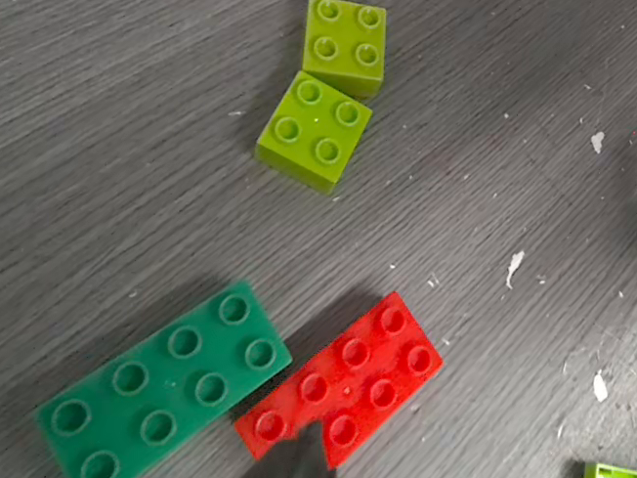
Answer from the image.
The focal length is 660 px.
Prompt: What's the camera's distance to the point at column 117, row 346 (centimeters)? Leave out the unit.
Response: 25.7

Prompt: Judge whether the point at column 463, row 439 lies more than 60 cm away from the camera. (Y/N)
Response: N

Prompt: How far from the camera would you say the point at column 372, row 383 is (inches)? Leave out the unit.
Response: 9.5

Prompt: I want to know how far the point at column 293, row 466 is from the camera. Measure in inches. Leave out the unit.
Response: 4.0

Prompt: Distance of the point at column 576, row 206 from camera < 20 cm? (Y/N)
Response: N

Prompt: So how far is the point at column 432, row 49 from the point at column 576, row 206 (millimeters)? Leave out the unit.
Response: 96

